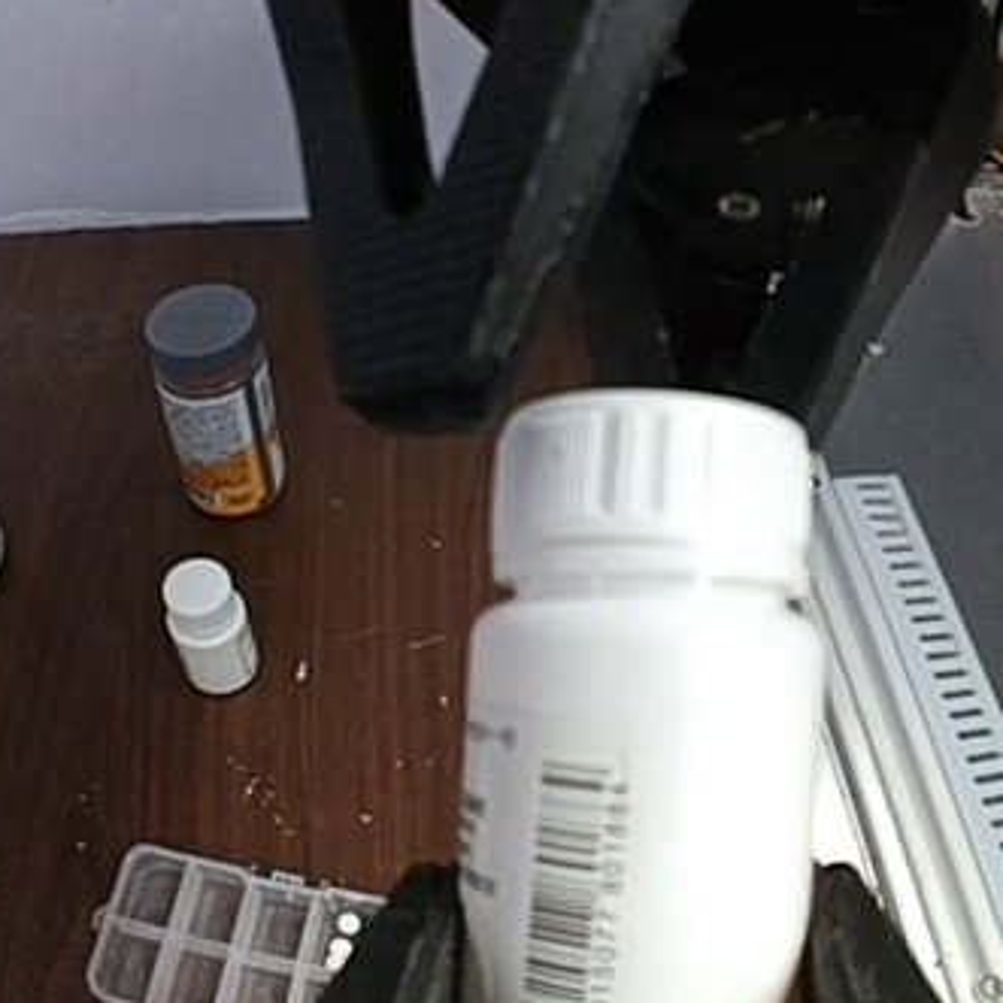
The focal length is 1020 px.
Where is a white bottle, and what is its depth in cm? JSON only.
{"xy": [646, 677], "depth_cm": 7.8}
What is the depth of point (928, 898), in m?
0.365
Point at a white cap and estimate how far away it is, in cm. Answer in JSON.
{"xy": [689, 486], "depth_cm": 8.3}
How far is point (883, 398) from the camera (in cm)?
59.5
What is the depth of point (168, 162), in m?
0.698
